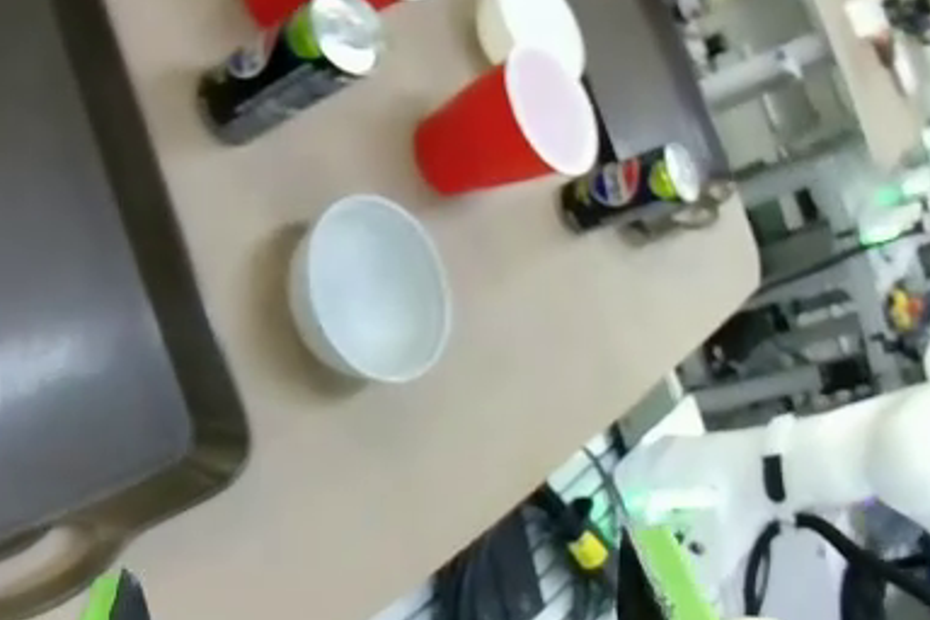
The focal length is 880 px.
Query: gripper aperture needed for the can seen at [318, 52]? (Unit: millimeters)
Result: Around 47 mm, I'd say.
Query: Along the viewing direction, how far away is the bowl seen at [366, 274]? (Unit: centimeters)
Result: Close to 54.0 cm.
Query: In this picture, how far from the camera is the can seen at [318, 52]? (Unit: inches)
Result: 17.5 in or so.
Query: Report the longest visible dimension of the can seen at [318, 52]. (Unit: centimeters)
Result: My estimate is 11.8 cm.
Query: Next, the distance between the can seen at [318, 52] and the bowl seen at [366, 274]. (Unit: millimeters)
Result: It comes to 155 mm.
